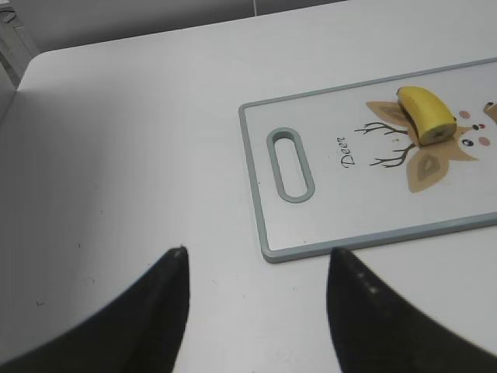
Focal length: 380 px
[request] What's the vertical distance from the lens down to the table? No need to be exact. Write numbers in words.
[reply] thirty-three centimetres
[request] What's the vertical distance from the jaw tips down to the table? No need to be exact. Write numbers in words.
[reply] twenty-one centimetres
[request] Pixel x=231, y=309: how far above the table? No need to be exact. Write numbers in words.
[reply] zero centimetres
